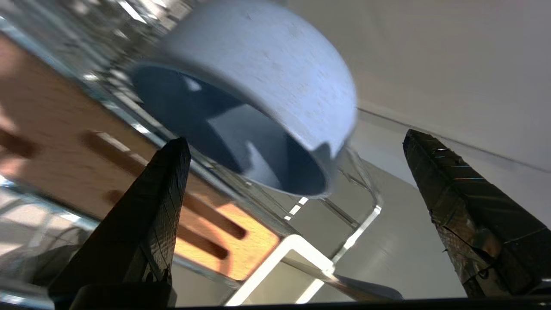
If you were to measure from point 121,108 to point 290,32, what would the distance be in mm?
78

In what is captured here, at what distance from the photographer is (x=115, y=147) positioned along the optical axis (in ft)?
0.397

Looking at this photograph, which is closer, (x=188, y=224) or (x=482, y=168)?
(x=188, y=224)

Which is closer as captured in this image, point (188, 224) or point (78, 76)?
point (78, 76)

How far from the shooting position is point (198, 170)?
0.149 meters

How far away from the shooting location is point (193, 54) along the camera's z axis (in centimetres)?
8.5

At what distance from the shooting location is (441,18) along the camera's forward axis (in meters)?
0.171

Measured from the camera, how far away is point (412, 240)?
23.4 centimetres

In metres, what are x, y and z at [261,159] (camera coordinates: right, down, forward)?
(-0.009, 0.001, 0.167)

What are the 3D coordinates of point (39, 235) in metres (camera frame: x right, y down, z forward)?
(-0.525, 0.176, 0.617)

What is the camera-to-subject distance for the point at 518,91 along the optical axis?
172mm

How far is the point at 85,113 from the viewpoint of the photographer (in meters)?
0.110

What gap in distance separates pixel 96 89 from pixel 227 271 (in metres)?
0.129

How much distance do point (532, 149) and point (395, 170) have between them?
10.7 centimetres

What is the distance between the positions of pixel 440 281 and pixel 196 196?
0.189 m

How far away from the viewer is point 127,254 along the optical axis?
6.6 cm

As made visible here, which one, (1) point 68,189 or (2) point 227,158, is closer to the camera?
(1) point 68,189
